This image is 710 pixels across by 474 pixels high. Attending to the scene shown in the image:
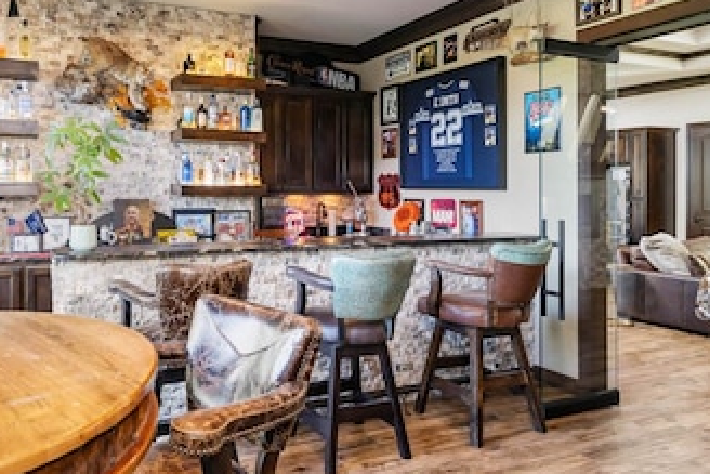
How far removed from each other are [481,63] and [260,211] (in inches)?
98.4

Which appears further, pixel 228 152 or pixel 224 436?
pixel 228 152

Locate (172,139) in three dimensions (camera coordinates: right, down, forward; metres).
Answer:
(-1.67, -0.89, 5.13)

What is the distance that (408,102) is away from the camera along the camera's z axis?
19.8 feet

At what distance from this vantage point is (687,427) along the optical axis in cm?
392

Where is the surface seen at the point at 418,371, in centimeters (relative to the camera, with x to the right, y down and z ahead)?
(36, 83, 400)

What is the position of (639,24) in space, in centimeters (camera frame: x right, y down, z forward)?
(170, -132, 387)

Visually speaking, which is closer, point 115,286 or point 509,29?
point 115,286

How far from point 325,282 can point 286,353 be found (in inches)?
54.3

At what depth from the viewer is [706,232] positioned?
8.64m

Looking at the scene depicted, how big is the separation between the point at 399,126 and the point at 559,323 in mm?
2667

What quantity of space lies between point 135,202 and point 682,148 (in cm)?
739

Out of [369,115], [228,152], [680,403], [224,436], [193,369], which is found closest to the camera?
[224,436]

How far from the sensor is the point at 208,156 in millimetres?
5358

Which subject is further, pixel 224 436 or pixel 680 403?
pixel 680 403

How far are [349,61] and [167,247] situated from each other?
431cm

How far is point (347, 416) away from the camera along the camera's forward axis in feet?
10.1

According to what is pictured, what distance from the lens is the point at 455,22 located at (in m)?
5.24

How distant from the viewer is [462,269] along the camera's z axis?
131 inches

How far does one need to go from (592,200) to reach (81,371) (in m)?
3.83

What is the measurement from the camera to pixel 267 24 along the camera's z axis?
5.66 metres

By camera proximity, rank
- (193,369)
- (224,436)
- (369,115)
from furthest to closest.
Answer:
(369,115) > (193,369) > (224,436)

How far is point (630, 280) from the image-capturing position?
21.6 feet
